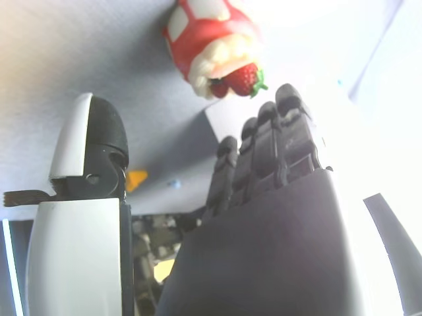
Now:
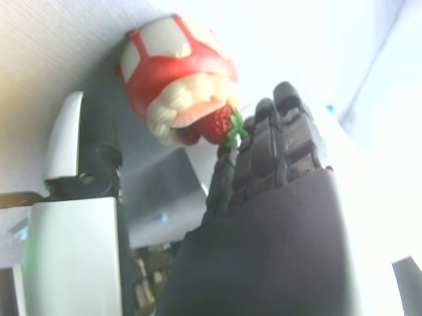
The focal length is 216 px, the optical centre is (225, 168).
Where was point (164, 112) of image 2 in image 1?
[205, 65]
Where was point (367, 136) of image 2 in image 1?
[372, 113]
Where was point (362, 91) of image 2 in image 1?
[370, 68]
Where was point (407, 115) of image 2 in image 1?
[410, 91]
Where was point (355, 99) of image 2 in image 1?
[362, 76]
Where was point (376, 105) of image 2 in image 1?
[382, 81]
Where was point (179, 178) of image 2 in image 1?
[195, 143]
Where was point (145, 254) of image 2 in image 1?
[150, 229]
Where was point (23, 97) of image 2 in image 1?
[88, 51]
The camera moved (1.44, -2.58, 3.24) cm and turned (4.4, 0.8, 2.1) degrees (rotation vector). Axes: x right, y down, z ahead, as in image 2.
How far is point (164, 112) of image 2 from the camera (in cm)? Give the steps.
In image 1: (205, 65)
Lens distortion: small
Corrected for the turn = (205, 65) rotated by (-4.4, -0.8, -2.1) degrees = (199, 85)
Shift in x = 199 - 164 = 35 px
Pixels from centre = 199 - 225 = -26 px
Depth = (focal length * move right - pixels from centre * move ahead) / shift = (216 * 1.44 - (-26) * 3.24) / 35 = (311.04 - (-84.24)) / 35 = 395.28 / 35 = 11.3 cm
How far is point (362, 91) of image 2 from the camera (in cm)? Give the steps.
In image 1: (370, 68)
Lens distortion: small
Corrected for the turn = (370, 68) rotated by (-4.4, -0.8, -2.1) degrees = (358, 83)
Shift in y = 83 - 91 = -8 px, too small to triangulate
Depth: about 33.1 cm
